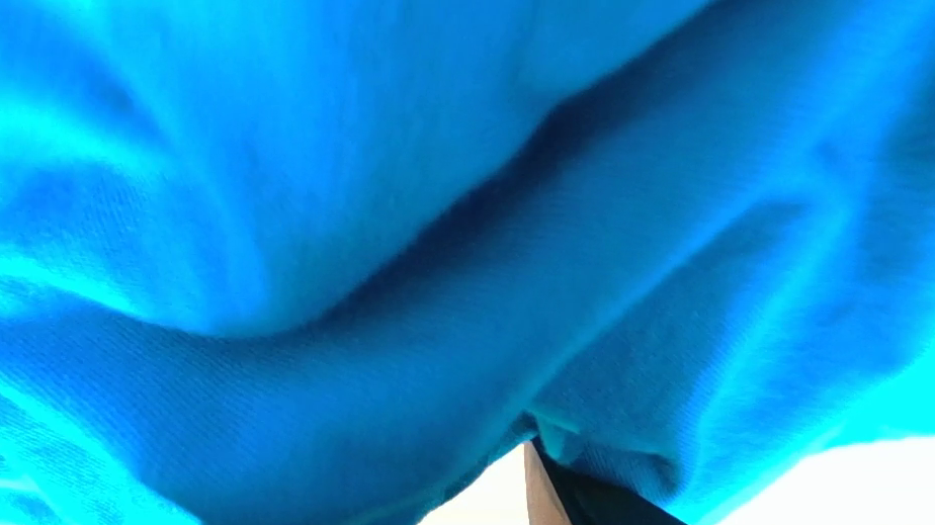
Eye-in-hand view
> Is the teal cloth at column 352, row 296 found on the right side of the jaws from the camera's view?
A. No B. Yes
A
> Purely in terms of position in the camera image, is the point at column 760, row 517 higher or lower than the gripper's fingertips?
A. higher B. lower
B
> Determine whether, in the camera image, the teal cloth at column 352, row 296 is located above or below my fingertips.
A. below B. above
B
